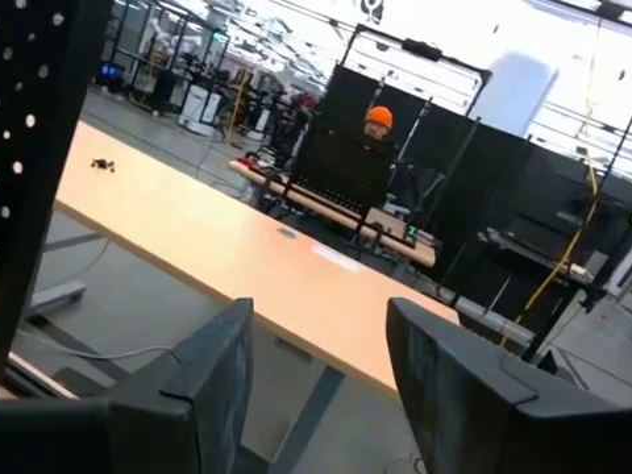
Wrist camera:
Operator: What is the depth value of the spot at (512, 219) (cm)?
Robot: It's 239.1 cm away.
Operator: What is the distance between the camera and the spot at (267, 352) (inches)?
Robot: 85.0 in or so.
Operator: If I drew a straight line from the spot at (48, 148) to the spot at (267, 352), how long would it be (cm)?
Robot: About 206.1 cm.
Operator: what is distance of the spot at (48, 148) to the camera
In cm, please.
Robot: Looks like 20.0 cm.
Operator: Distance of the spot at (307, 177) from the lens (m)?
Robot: The camera is 2.261 m from the spot at (307, 177).
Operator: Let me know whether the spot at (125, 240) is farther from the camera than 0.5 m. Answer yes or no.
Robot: Yes.
